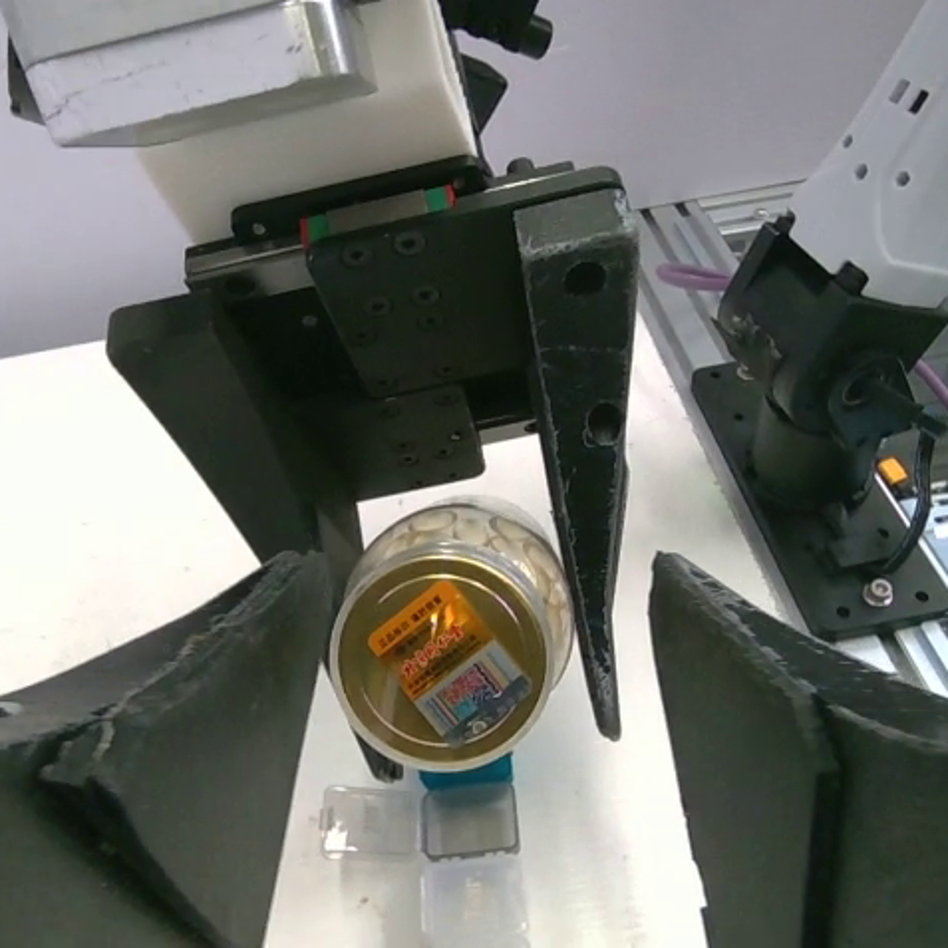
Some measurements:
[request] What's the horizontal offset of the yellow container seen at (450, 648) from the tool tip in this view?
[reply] For the yellow container: 0.006 m left.
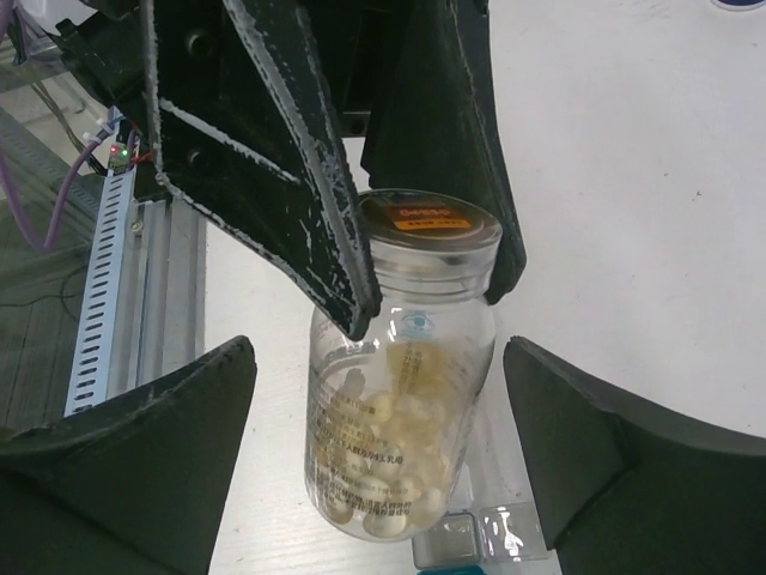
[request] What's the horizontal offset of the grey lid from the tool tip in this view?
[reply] For the grey lid: 0.012 m right.
